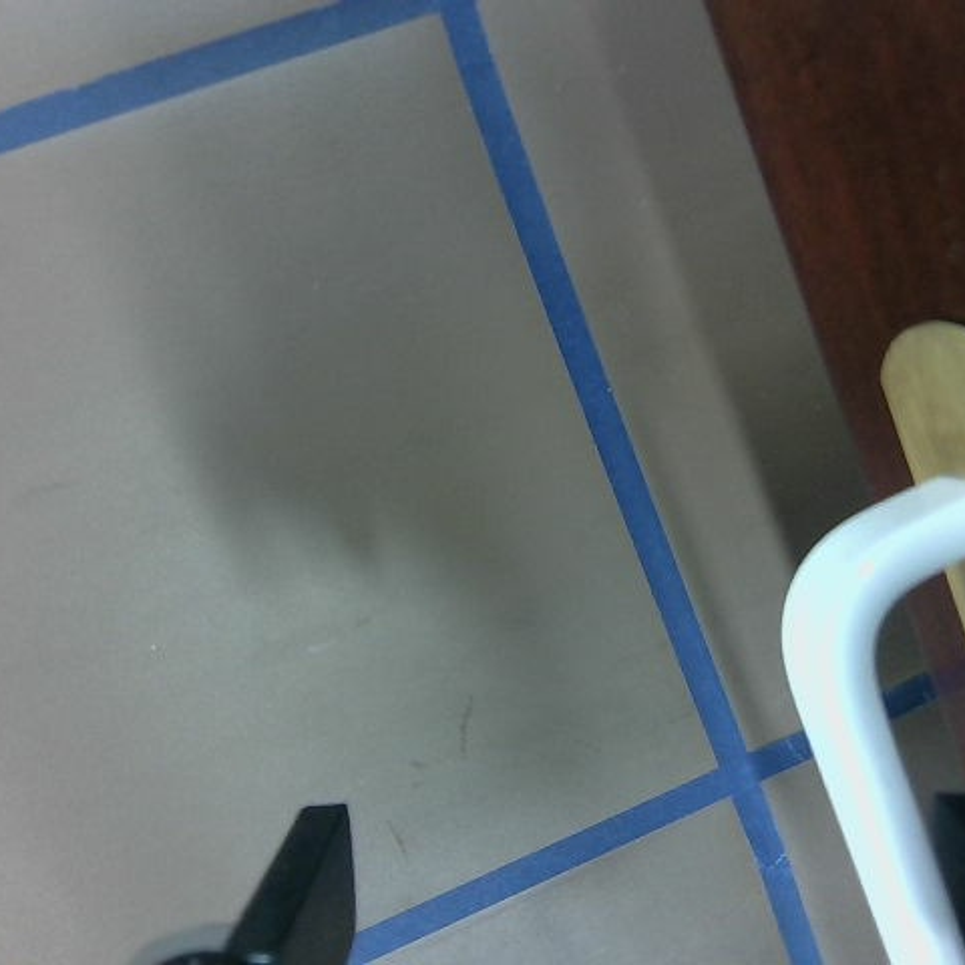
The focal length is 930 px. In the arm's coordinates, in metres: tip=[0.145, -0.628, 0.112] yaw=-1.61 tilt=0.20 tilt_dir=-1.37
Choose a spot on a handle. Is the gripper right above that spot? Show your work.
Handle: pixel (857, 684)
Spot straight below the gripper: (530, 659)
Gap right in the image ≈ 0.019 m
Gap up in the image ≈ 0.035 m (measured parallel to the ground, though from here the point appears below the landing spot)
Image right, in the arm's axes = (cos(yaw), sin(yaw)) = (cos(-1.61), sin(-1.61)) = (-0.039, -0.999)
Image up, in the arm's axes = (-sin(yaw), cos(yaw)) = (0.999, -0.039)
Move = gap right × image right + gap up × image up = 0.019 × (-0.039, -0.999) + 0.035 × (0.999, -0.039) = (0.034, -0.020) m
New position = tip + move = (0.145, -0.628) + (0.034, -0.020) = (0.179, -0.648) m
Length of the move = √(0.034² + (-0.020)²) = 0.039 m
Lined up (within 0.02 m)? 0.039 ≥ 0.02, so no
